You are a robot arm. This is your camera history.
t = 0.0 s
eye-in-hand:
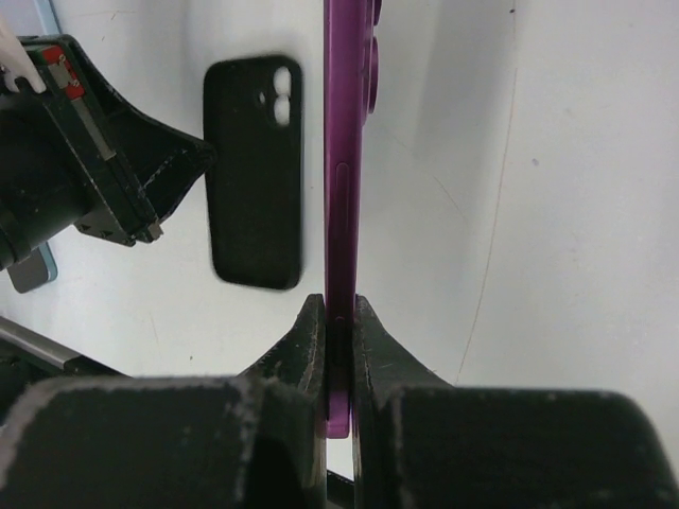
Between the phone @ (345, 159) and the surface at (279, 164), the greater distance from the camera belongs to the surface at (279, 164).
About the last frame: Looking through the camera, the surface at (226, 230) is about 30.8 centimeters away.
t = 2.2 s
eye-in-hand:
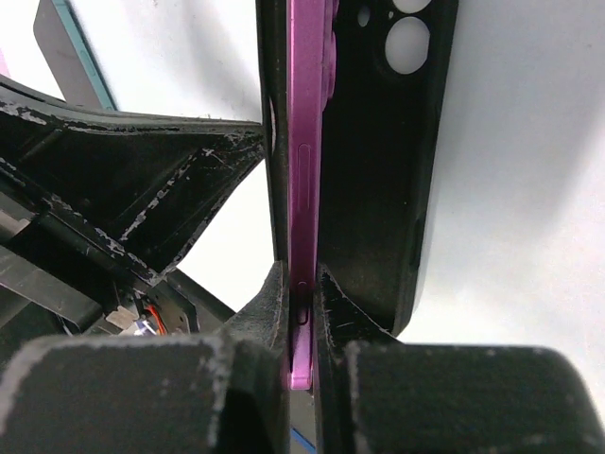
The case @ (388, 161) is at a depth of 13.6 centimeters.
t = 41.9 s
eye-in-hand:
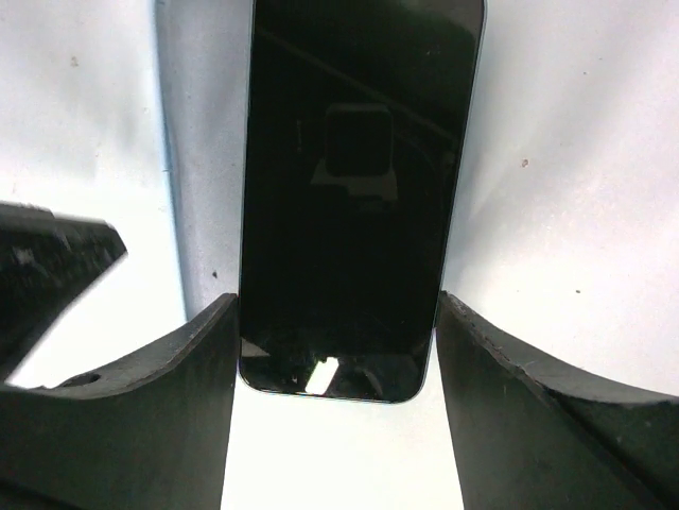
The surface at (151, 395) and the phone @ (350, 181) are 9.2 centimeters apart.
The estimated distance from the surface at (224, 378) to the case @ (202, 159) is 9.4 centimeters.
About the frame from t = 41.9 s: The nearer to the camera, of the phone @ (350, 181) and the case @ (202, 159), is the phone.
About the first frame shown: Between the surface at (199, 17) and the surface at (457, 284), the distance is 25.4 centimeters.
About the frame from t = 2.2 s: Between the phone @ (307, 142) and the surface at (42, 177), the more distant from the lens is the surface at (42, 177).
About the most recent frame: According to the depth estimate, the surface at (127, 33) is 16.2 centimeters from the camera.
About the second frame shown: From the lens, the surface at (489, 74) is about 10.9 centimeters away.
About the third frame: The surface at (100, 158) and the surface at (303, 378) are 12.7 centimeters apart.
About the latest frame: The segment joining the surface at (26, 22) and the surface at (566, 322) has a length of 24.5 centimeters.
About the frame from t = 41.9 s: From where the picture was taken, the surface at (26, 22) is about 16.9 centimeters away.
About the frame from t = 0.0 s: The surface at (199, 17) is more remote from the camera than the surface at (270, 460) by 25.7 centimeters.
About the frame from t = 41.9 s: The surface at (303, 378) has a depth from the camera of 16.0 centimeters.
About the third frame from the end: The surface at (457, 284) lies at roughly 24.5 centimeters from the camera.
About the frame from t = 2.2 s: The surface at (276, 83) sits 15.7 centimeters from the camera.
